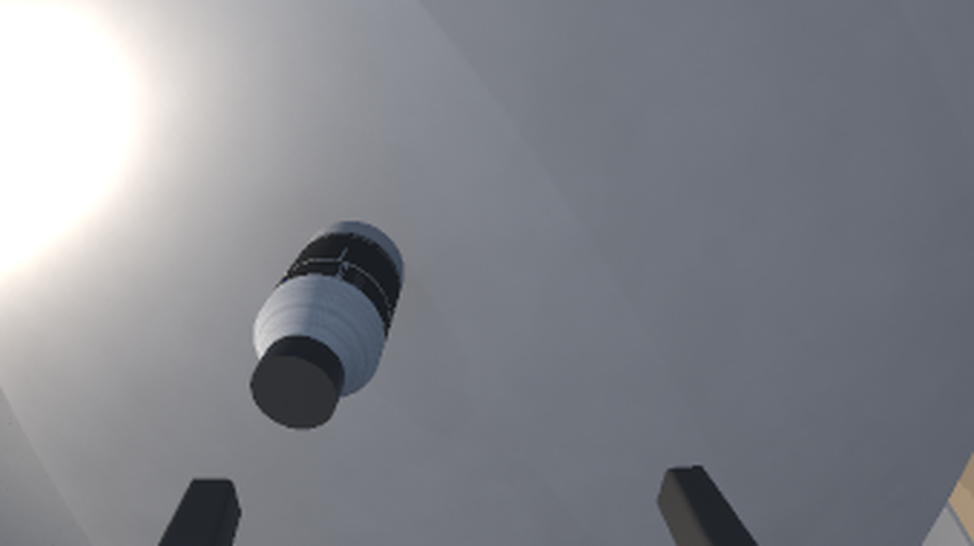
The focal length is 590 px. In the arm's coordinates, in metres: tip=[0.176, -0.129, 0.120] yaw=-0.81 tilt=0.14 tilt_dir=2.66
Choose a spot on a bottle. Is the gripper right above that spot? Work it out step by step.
Bottle: pixel (326, 323)
Spot straight below the gripper: (474, 231)
Gap right in the picture ≈ -0.048 m
Gap up in the picture ≈ -0.005 m
Picture right, in the arm's axes = (cos(yaw), sin(yaw)) = (cos(-0.81), sin(-0.81)) = (0.689, -0.724)
Picture up, in the arm's axes = (-sin(yaw), cos(yaw)) = (0.724, 0.689)
Move = gap right · picture right + gap up · picture up = -0.048 · (0.689, -0.724) + (-0.005) · (0.724, 0.689) = (-0.037, 0.031) m
Goal = tip + move = (0.176, -0.129) + (-0.037, 0.031) = (0.139, -0.098) m
Distance to move = √((-0.037)² + 0.031²) = 0.048 m
Lined up (within 0.02 m)? 0.048 ≥ 0.02, so no
